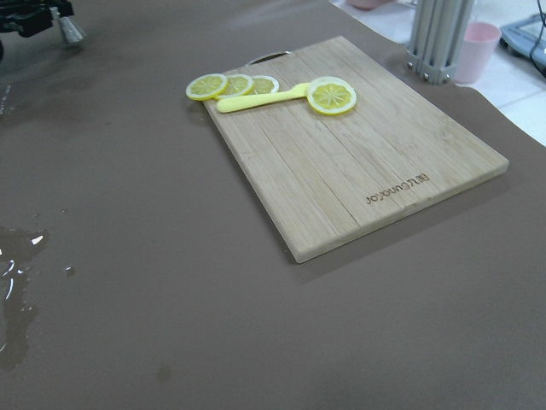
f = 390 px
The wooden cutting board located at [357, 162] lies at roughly 41.2 cm from the camera.
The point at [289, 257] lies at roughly 36.4 cm from the camera.
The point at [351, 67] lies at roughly 53.5 cm from the camera.
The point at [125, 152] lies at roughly 48.8 cm from the camera.
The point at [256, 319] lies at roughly 32.6 cm from the camera.
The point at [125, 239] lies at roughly 39.6 cm from the camera.
